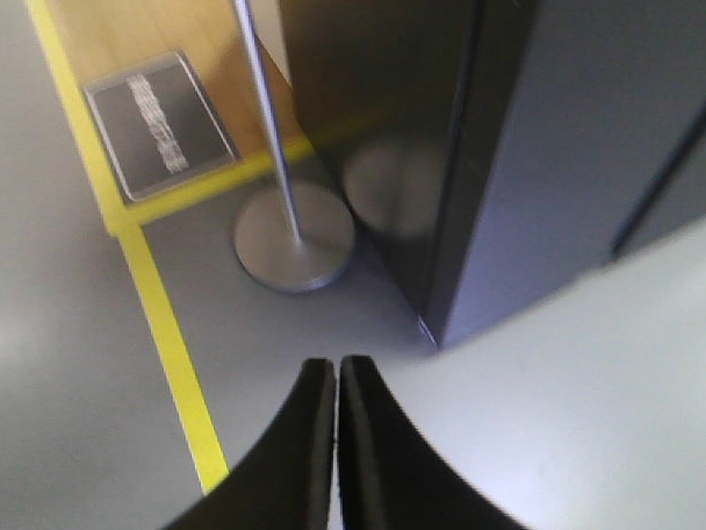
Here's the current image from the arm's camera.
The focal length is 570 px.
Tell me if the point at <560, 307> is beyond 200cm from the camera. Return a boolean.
false

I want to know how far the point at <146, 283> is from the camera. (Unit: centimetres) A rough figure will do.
126cm

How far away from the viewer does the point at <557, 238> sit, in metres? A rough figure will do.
0.92m

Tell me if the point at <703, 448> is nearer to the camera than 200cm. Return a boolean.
true

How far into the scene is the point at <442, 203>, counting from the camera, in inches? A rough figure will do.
32in

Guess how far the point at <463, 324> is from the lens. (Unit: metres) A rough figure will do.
1.05m

